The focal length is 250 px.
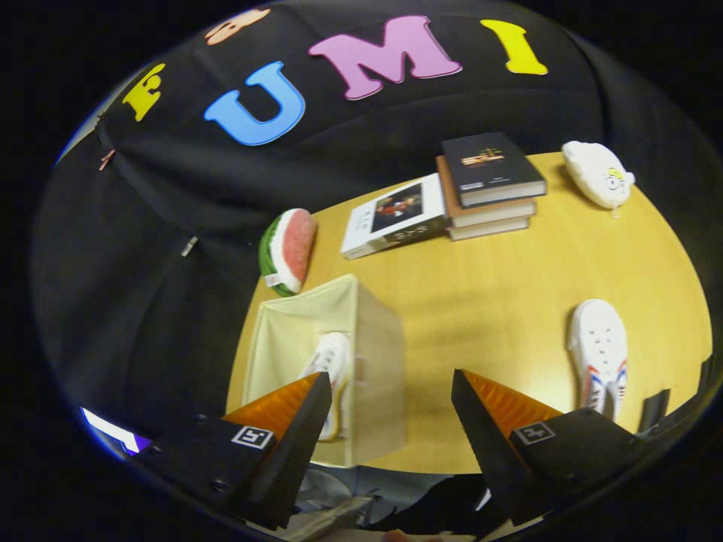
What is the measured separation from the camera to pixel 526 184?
1.046 feet

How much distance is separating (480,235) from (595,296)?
0.260 meters

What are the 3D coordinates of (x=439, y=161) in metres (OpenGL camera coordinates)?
(0.183, 0.315, -0.534)

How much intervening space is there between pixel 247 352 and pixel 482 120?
1.049m

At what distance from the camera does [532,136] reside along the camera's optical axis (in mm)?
531

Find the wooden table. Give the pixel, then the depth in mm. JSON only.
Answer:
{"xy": [507, 301], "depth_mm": 342}

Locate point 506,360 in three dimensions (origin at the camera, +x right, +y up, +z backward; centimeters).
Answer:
(20.6, -14.9, -29.0)

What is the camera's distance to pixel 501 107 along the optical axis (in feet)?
1.585

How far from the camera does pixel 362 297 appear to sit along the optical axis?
0.982 feet

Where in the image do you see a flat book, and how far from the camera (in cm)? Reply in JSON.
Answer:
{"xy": [393, 216], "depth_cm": 51.9}

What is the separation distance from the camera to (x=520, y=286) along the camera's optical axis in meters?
0.342

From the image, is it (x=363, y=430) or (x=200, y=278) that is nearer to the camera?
(x=363, y=430)

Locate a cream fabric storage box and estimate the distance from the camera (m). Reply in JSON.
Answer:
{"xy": [371, 354], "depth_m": 0.280}

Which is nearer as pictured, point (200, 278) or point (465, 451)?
point (465, 451)

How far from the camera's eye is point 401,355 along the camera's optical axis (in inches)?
14.67

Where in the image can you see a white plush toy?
[596, 175]

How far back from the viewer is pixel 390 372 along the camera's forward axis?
312 mm

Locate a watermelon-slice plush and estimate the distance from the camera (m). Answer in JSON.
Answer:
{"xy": [290, 251], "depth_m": 0.609}

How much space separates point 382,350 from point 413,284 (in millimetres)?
189

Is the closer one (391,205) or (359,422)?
(359,422)

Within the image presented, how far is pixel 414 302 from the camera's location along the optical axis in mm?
434

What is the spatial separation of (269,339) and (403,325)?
0.231 meters
